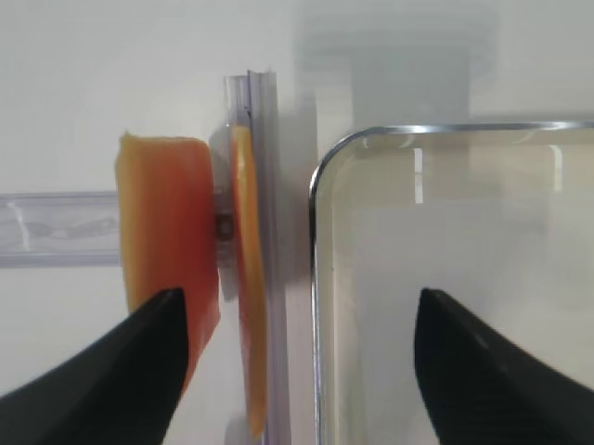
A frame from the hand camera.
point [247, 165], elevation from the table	92 mm
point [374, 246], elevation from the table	0 mm
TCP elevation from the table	93 mm
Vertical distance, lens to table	207 mm
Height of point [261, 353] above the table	85 mm
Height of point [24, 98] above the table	0 mm
